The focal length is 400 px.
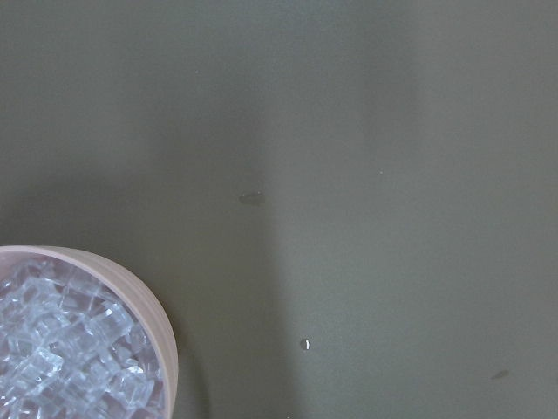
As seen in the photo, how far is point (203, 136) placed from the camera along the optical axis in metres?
0.345

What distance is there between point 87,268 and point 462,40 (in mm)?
325

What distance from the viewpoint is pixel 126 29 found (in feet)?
1.122

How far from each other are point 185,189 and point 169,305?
0.106m

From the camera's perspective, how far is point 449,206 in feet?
1.089

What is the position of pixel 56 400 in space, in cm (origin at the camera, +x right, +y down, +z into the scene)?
(-17.0, 14.6, 30.6)

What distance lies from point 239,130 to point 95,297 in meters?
0.174

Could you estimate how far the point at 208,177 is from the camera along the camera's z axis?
1.142 ft

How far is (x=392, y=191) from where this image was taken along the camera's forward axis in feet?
1.099

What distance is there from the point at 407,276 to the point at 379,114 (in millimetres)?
137

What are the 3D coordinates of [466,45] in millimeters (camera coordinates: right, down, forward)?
(147, -128, 319)

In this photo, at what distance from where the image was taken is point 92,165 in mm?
356

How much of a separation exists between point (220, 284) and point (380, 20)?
0.257m

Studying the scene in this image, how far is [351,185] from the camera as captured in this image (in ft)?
1.108

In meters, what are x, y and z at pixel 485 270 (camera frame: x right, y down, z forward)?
(0.170, 0.051, 0.334)

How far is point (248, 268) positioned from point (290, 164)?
0.320 ft

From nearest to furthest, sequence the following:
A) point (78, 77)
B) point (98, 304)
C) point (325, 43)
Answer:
point (98, 304), point (325, 43), point (78, 77)

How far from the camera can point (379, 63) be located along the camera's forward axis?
0.326 m

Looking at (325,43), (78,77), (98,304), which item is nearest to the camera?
(98,304)

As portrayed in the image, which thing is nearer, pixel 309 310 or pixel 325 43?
pixel 325 43

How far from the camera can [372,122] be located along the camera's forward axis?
13.03 inches

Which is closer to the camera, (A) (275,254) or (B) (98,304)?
(B) (98,304)

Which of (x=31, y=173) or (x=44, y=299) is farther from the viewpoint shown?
(x=31, y=173)
